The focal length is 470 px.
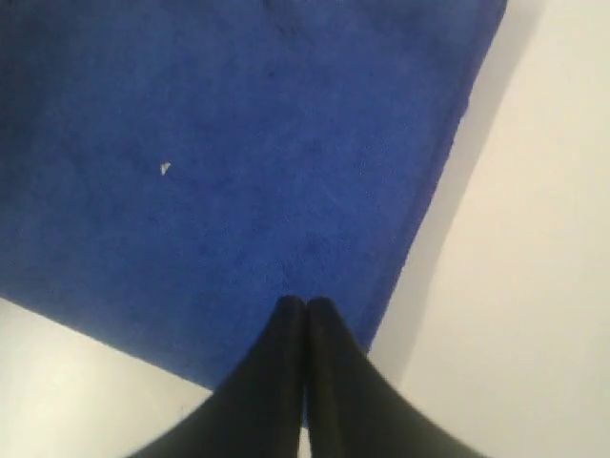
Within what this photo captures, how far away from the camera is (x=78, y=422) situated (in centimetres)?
18.6

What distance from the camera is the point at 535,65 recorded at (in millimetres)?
188

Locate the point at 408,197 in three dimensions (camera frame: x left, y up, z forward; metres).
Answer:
(-0.039, 0.004, 0.175)

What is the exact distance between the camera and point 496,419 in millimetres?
169

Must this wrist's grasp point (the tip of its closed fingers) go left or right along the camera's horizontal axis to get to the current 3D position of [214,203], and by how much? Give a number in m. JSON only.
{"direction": "left", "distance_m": 0.035}

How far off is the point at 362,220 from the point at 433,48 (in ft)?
0.237

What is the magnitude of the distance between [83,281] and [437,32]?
170 mm

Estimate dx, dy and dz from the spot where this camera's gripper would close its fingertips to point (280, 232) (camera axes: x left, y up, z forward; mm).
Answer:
(8, 23, 60)

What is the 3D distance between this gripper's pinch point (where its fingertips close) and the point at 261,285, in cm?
6.0

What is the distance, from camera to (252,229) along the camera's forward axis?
18.2 centimetres

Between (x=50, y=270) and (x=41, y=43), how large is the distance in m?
0.102

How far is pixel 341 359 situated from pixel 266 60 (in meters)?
0.139

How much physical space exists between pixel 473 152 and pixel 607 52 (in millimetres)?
64

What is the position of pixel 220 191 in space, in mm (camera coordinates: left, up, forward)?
(33, 7, 186)

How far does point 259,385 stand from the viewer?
7.7cm

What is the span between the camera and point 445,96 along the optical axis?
0.178m

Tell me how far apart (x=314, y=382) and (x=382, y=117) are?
119 mm

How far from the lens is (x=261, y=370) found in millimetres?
82

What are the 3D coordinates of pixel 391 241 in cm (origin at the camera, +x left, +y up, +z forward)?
(-3.2, -1.2, 17.4)

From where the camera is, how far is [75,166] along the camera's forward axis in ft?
0.652

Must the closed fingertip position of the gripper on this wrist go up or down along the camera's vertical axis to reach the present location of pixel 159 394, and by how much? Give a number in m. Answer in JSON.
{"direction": "down", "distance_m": 0.039}

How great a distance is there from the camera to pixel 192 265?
183 mm
